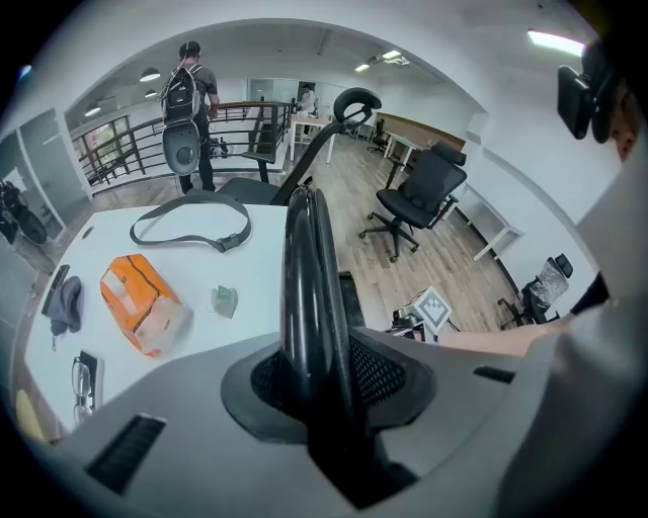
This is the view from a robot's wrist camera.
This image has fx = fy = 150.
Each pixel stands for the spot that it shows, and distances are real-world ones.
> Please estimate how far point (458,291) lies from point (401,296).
about 80.9 cm
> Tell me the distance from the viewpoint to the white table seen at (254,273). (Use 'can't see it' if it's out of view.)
about 24.1 cm
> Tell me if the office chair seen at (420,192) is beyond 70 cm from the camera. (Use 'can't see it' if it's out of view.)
yes
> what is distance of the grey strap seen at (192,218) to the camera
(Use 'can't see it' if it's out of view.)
about 28.4 cm
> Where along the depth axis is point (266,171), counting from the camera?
about 96.5 cm
